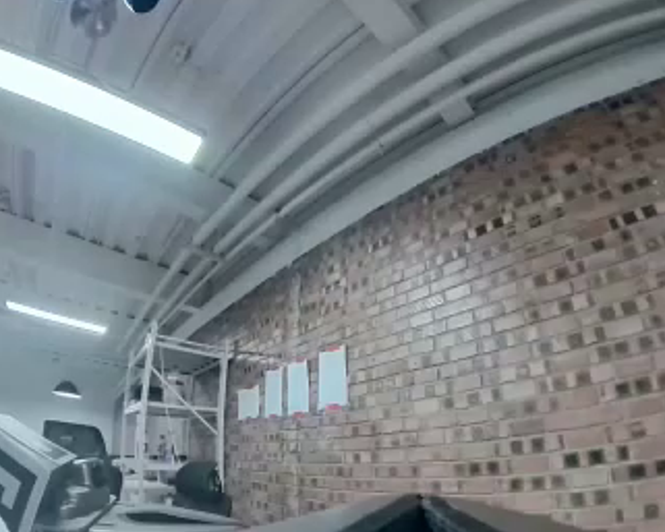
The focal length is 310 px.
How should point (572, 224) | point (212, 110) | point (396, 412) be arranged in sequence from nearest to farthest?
1. point (572, 224)
2. point (396, 412)
3. point (212, 110)

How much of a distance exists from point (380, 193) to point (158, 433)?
7.876 ft

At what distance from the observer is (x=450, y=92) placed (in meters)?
1.301

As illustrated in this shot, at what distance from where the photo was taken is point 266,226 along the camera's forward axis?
6.847ft

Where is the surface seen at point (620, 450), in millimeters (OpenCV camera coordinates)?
(750, 475, 498)

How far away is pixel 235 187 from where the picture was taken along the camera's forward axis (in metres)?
2.406

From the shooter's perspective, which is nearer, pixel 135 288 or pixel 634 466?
pixel 634 466

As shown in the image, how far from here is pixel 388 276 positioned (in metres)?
1.427

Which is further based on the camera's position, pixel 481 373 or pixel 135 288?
pixel 135 288

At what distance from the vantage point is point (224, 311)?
9.180 ft

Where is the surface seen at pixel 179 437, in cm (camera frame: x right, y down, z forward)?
(-148.0, 146.6, 257.4)

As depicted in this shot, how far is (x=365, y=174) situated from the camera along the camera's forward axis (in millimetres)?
1909

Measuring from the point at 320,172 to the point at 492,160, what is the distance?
0.949 metres

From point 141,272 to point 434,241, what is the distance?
10.036 feet

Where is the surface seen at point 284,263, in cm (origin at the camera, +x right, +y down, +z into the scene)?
(-32.7, -1.7, 222.3)

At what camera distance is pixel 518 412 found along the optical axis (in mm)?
766

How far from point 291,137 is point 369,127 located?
0.382 meters

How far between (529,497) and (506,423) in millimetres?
249

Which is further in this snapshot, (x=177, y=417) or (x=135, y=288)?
(x=135, y=288)

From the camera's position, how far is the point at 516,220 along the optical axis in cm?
104.1

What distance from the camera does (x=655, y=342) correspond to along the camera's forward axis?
1.771 feet

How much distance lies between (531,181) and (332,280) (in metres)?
1.101

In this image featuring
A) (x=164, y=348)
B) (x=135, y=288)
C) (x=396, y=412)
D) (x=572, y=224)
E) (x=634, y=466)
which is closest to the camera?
(x=634, y=466)
